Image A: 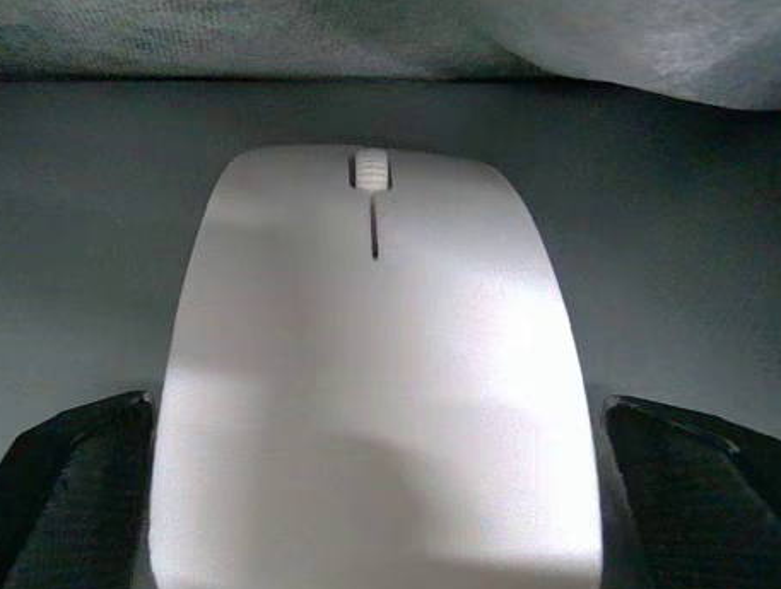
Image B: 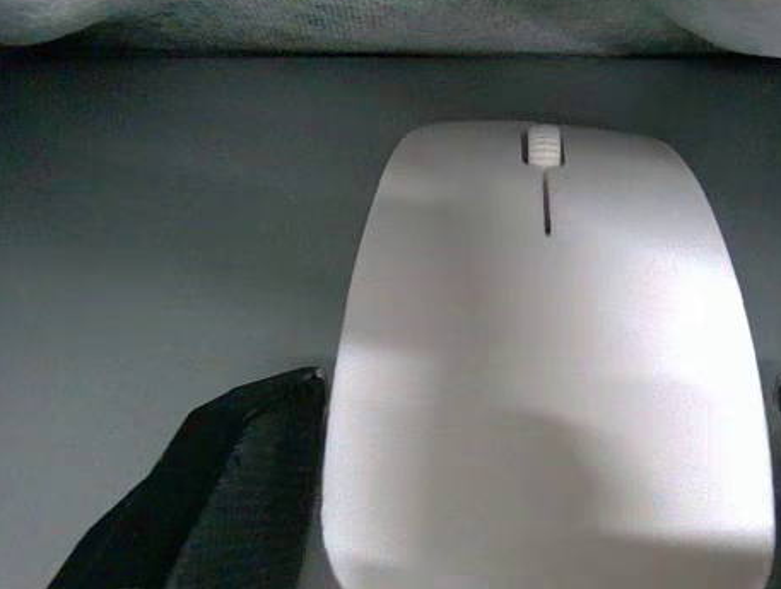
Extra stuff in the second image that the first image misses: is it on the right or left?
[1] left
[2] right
1

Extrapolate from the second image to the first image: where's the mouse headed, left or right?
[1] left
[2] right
1

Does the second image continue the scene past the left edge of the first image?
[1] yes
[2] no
1

